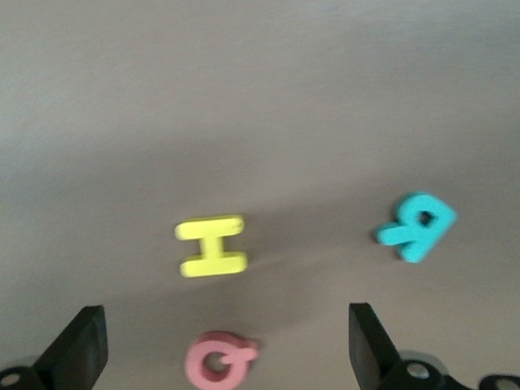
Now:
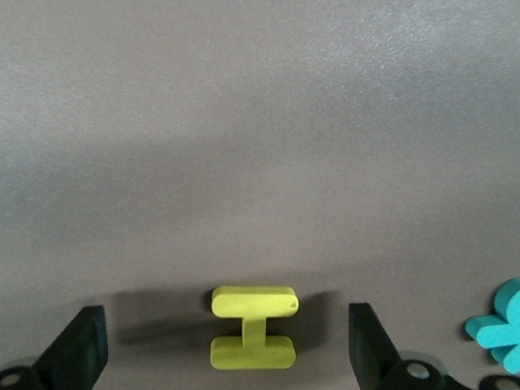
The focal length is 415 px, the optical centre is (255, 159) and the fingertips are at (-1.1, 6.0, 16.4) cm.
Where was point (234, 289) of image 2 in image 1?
[196, 218]
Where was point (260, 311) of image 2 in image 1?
[215, 232]
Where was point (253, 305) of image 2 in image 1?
[210, 228]
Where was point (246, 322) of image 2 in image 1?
[205, 241]
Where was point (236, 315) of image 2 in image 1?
[197, 237]
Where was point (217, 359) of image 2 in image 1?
[185, 269]
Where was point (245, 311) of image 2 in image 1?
[204, 233]
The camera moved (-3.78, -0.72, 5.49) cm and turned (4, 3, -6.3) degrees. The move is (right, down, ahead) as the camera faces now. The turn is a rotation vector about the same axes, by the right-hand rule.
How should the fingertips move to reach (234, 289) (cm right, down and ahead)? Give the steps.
Match in image 1: (196, 218)
Lens distortion: small
With the camera's turn undone = (196, 218) rotated by (-4, -3, 6.3) degrees = (165, 240)
Disparity in x = 165 - 234 = -69 px
Pixels from centre = 165 - 255 = -90 px
Depth = (focal length * move right - pixels from centre * move ahead) / disparity = (415 * (-3.78) - (-90) * 5.49) / (-69) = (-1568.7 - (-494.1)) / (-69) = -1074.6 / (-69) = 15.6 cm
Right of the camera = (x - centre x) * depth / focal length = (234 - 255) * 15.6 / 415 = -0.8 cm
Down from the camera = (y - centre y) * depth / focal length = (289 - 159) * 15.6 / 415 = 4.9 cm
Offset = (right, down, depth) - fingertips = (-0.8, 4.9, 15.6) - (-1.1, 6.0, 16.4) = (0.3, -1.1, -0.8) cm
Would closing now pinch that exact spot? maybe
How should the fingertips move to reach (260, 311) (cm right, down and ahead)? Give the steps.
Match in image 1: (215, 232)
Lens distortion: small
With the camera's turn undone = (215, 232) rotated by (-4, -3, 6.3) degrees = (183, 257)
Disparity in x = 183 - 260 = -77 px
Pixels from centre = 183 - 255 = -72 px
Depth = (focal length * move right - pixels from centre * move ahead) / disparity = (415 * (-3.78) - (-72) * 5.49) / (-77) = (-1568.7 - (-395.28)) / (-77) = -1173.42 / (-77) = 15.2 cm
Right of the camera = (x - centre x) * depth / focal length = (260 - 255) * 15.2 / 415 = 0.2 cm
Down from the camera = (y - centre y) * depth / focal length = (311 - 159) * 15.2 / 415 = 5.6 cm
Offset = (right, down, depth) - fingertips = (0.2, 5.6, 15.2) - (-1.1, 6.0, 16.4) = (1.3, -0.4, -1.2) cm
Would closing now pinch that exact spot? yes
